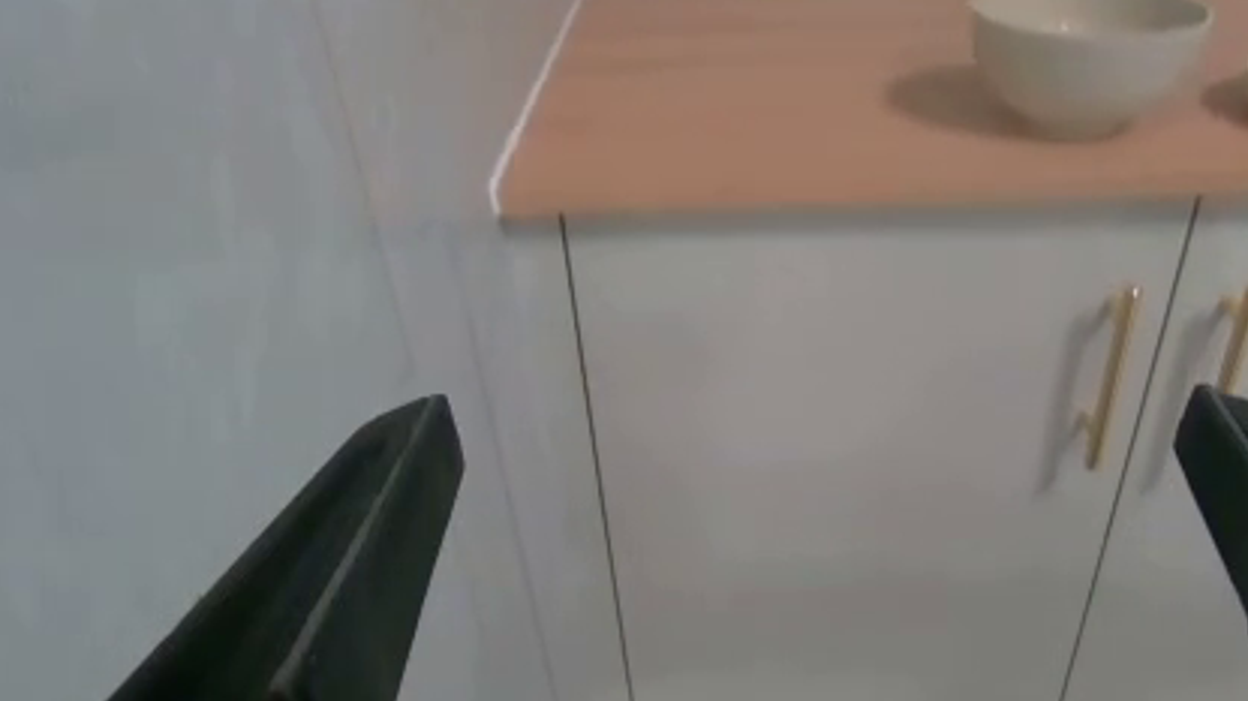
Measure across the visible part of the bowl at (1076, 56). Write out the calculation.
Physical span ≈ 12.5 cm
Edges: (973, 45), (1192, 70)
Span in pixels = √((1192 − 973)² + (70 − 45)²) = 220 px
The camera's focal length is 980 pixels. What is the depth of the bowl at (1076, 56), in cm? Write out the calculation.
Distance from the camera = focal length × physical span ÷ span in pixels = 980 × 12.5 ÷ 220 = 55.7 cm
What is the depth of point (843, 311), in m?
0.622
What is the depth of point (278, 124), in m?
0.296
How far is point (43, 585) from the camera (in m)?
0.193
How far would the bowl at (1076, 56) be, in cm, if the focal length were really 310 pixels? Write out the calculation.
Distance from the camera = focal length × physical span ÷ span in pixels = 310 × 12.5 ÷ 220 = 17.6 cm
